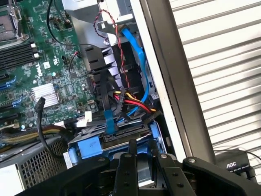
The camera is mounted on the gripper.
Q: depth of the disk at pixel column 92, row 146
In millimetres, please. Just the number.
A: 198
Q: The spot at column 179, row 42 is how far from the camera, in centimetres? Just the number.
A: 19.0
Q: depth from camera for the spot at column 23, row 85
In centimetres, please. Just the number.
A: 33.0
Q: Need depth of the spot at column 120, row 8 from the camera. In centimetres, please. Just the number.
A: 25.5
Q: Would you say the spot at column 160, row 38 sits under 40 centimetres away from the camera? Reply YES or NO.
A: YES.
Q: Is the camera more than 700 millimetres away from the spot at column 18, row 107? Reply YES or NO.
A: NO.
